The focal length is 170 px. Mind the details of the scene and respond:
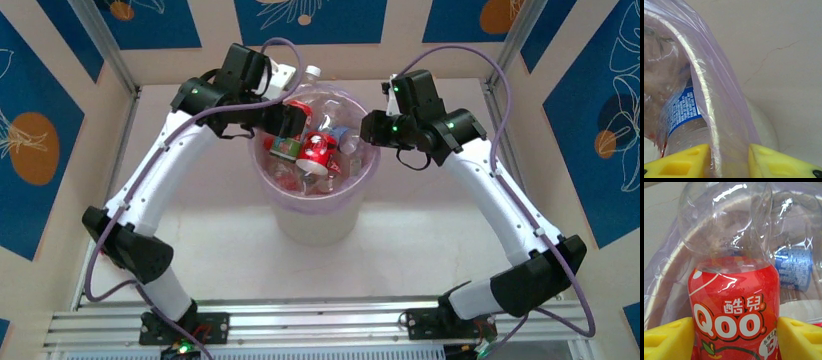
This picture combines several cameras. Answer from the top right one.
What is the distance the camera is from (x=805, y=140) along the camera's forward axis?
321 millimetres

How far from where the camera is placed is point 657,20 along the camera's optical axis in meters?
0.103

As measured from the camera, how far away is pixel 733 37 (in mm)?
435

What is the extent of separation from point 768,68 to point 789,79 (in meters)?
0.055

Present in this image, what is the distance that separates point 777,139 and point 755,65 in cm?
17.0

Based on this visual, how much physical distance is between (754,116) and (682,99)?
0.239 m

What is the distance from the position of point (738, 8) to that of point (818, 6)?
190mm

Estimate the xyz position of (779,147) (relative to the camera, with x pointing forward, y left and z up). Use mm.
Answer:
(336, -93, -116)

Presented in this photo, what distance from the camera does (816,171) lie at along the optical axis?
6.4 centimetres

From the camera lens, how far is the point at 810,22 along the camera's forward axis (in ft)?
1.209

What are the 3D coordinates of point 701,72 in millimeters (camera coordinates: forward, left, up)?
(84, 16, 9)

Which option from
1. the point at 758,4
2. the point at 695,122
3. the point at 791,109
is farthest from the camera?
the point at 758,4

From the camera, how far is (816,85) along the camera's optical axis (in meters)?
0.336

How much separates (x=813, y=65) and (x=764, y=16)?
0.170m

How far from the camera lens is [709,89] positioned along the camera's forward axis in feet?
0.267

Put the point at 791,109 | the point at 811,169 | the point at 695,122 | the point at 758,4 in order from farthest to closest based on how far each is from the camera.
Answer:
1. the point at 758,4
2. the point at 791,109
3. the point at 695,122
4. the point at 811,169

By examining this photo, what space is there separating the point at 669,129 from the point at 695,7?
1.541ft

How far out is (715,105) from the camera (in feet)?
0.265

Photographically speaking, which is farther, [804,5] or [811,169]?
[804,5]

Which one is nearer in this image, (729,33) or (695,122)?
(695,122)

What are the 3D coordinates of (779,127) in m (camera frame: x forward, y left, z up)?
(0.345, -0.094, -0.078)

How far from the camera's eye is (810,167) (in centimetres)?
6.6

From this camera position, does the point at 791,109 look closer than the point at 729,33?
Yes
